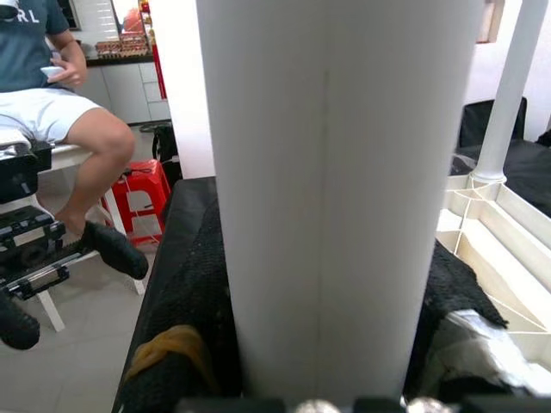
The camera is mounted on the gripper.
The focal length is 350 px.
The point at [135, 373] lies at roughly 6 cm from the camera.
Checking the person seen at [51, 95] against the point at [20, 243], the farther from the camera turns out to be the person seen at [51, 95].
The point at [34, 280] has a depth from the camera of 27 cm.
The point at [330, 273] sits 6 cm from the camera.
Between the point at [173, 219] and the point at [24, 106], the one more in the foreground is the point at [173, 219].
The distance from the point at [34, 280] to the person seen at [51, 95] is 105 cm.
